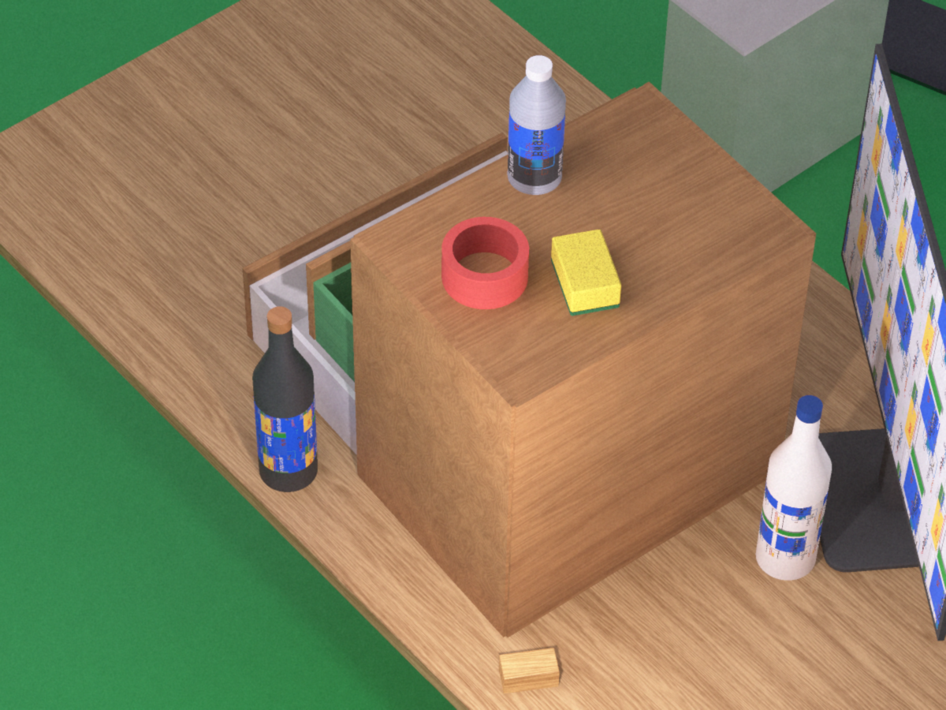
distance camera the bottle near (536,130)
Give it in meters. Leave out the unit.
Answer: 3.32
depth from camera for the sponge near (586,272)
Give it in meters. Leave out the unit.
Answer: 3.27
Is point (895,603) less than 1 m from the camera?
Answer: No
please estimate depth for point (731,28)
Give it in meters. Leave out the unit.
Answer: 4.83
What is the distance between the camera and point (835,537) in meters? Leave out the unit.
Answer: 3.63
